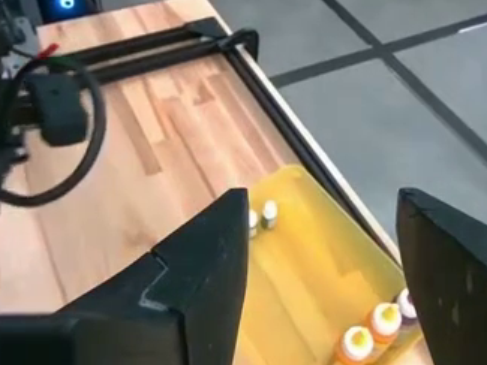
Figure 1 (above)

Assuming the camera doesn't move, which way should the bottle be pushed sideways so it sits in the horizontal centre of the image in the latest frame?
left
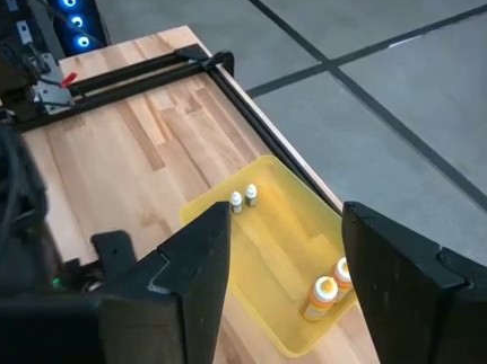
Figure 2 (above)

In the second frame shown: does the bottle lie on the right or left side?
right
